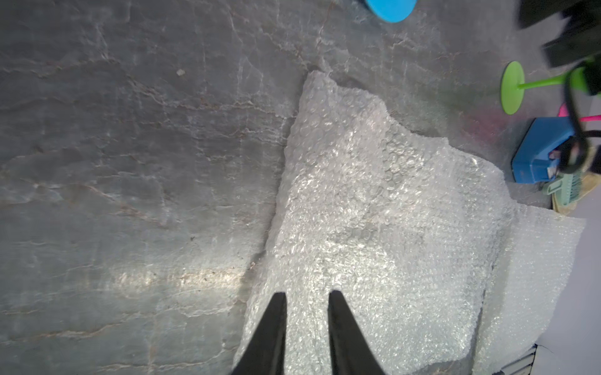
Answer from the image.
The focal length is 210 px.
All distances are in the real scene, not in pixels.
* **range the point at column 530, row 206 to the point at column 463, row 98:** 30.4 centimeters.
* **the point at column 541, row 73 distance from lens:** 37.3 centimeters.
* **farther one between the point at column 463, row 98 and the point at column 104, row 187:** The point at column 463, row 98.
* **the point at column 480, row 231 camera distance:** 34.0 centimeters.
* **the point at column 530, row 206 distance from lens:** 41.1 centimeters.
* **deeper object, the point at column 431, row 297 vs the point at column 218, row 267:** The point at column 431, row 297.
